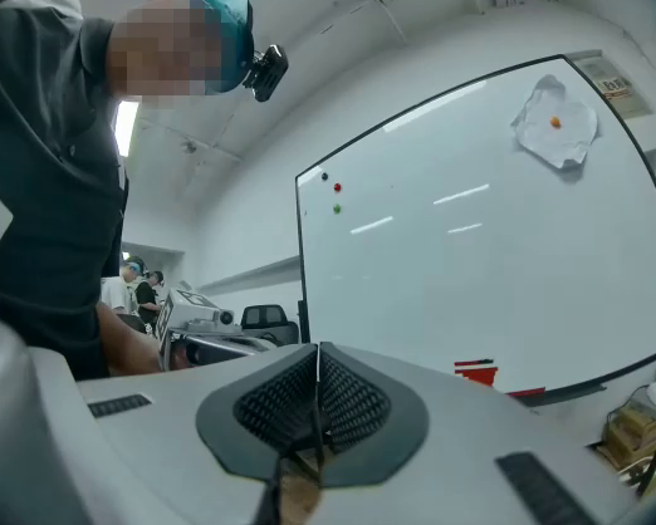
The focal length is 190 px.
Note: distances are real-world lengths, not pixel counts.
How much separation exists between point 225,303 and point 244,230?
1056 millimetres

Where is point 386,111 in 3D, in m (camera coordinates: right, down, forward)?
(0.414, -1.048, 1.075)

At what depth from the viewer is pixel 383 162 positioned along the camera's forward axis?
578 mm

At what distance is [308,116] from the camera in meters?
1.563

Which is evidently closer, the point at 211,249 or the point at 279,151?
the point at 279,151

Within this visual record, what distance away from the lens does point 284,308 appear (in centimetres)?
161.4

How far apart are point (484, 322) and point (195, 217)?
440.8 centimetres

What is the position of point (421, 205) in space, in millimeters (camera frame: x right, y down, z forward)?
(265, -159, 494)

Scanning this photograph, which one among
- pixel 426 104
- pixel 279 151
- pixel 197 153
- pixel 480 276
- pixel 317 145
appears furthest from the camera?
pixel 197 153

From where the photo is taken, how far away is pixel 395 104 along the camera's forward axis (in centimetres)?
103.4

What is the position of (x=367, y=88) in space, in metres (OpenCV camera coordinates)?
(0.328, -1.392, 1.177)

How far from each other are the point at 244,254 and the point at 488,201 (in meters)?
2.068

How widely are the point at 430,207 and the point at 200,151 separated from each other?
9.717ft

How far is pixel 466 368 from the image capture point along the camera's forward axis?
0.381 m

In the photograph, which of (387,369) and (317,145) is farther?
(317,145)

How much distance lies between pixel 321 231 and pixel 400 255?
1.067 ft

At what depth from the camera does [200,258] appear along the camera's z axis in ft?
9.818

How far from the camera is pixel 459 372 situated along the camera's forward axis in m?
0.391

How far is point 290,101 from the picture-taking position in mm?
1641

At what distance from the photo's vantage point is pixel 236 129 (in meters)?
1.889

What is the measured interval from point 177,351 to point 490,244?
61.2 cm

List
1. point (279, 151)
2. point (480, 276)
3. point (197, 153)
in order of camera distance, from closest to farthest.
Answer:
point (480, 276)
point (279, 151)
point (197, 153)

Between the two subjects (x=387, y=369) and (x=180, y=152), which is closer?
(x=387, y=369)
